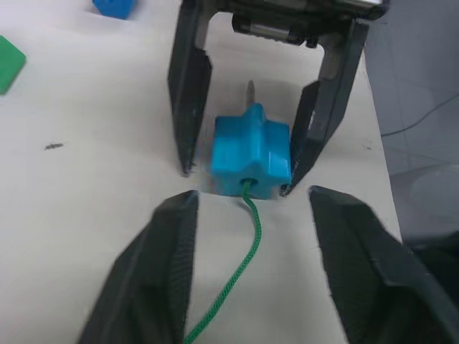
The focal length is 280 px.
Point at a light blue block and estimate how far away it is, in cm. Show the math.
Pixel: (251, 159)
Endpoints: (212, 146), (290, 154)
Size in pixels = √((290 - 212)² + (154 - 146)²) = 78 px
Physical size ≈ 3.2 cm
Distance from the camera = focal length · physical size / size in pixels = 280 · 3.2 / 78 = 11.5 cm
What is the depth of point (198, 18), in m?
0.108
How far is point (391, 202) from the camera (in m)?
0.136
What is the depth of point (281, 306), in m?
0.094
